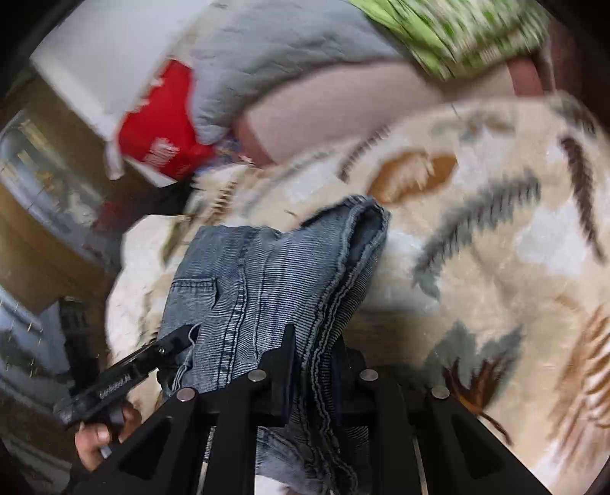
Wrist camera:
Quick one: depth of point (330,189)? In mm, please. Tell me briefly. -> Estimated at 352 mm.
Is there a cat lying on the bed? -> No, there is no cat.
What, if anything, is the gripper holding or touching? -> It is holding a piece of blue-grey denim clothing.
How do the red bag near (160,133) and point (402,281) compare, which is closer to the camera? Tell me briefly. -> That would be point (402,281).
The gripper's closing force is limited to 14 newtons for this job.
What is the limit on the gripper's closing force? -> 14 newtons
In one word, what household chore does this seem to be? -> Laundry
What's the depth of point (145,275) in this frame? In mm, please. Tell me briefly. -> Close to 538 mm.
